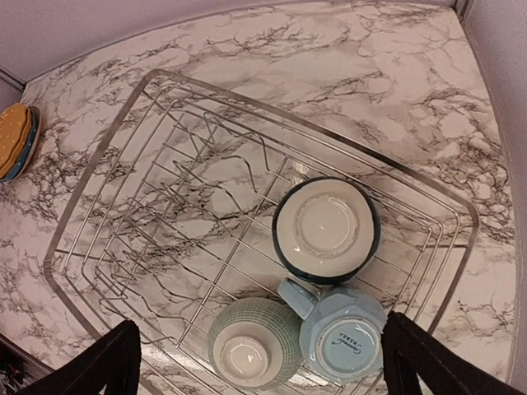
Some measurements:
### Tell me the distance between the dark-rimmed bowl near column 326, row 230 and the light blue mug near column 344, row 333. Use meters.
0.092 m

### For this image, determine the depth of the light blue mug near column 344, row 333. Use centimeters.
17.9 cm

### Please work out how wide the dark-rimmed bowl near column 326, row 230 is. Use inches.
4.0 in

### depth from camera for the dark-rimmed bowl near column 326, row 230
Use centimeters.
24.3 cm

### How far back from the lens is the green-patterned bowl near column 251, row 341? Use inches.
9.3 in

